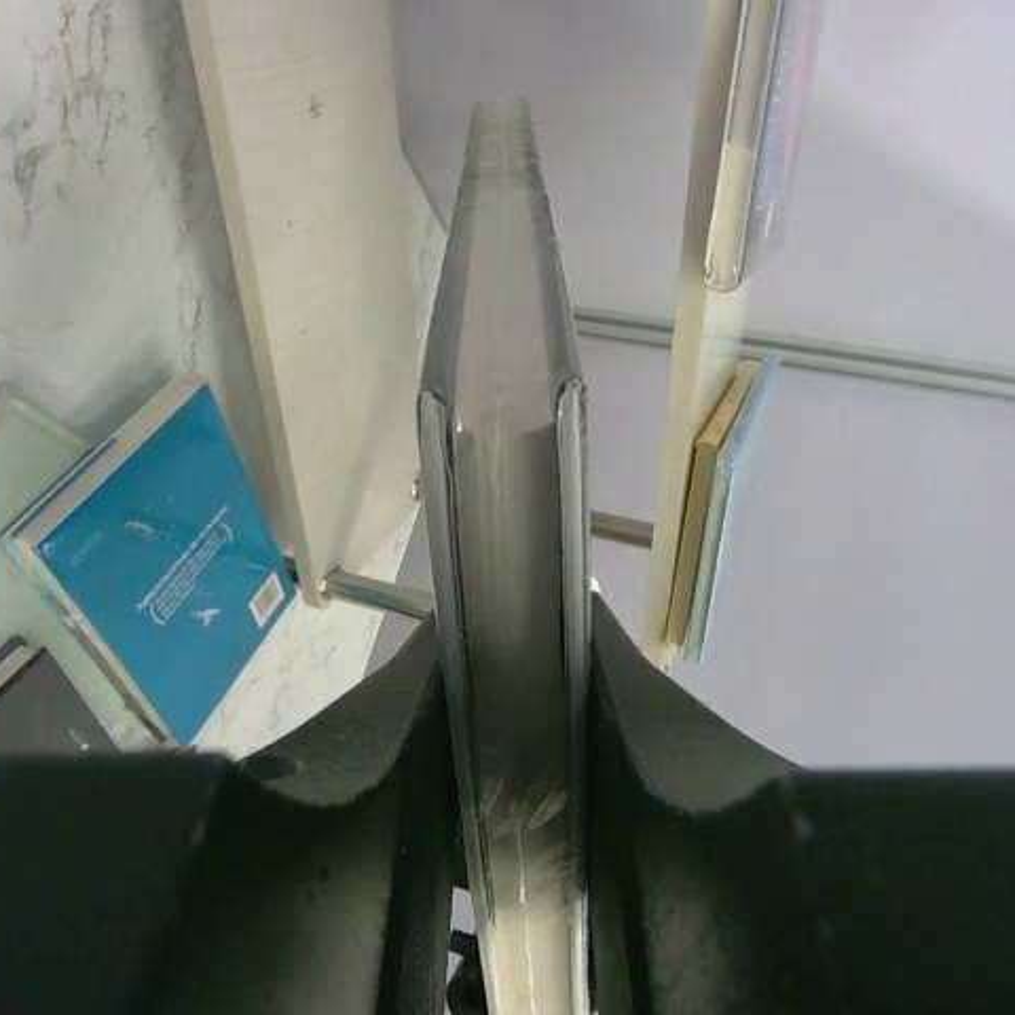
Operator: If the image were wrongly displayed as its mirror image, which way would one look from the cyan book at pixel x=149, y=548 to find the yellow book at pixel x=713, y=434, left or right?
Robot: Left
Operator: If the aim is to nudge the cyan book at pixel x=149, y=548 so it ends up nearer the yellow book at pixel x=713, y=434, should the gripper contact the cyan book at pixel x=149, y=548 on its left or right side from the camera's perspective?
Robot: Left
